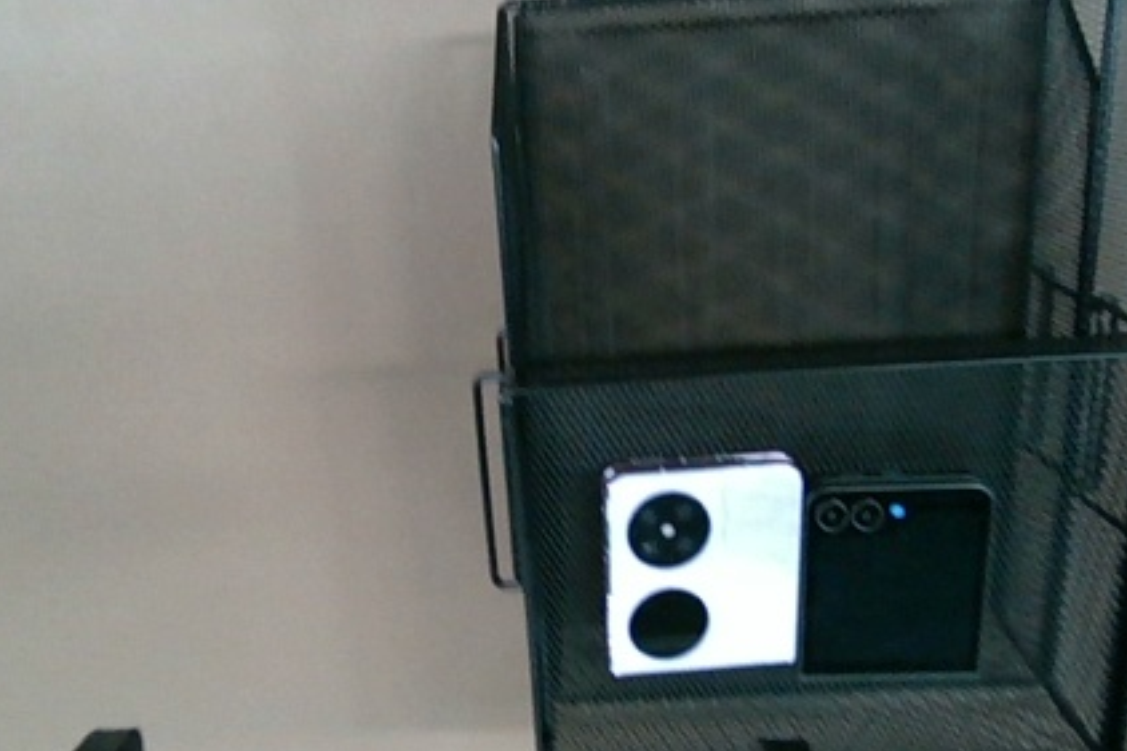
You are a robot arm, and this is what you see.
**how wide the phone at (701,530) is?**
Around 0.074 m across.

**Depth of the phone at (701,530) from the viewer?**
Somewhere near 0.391 m.

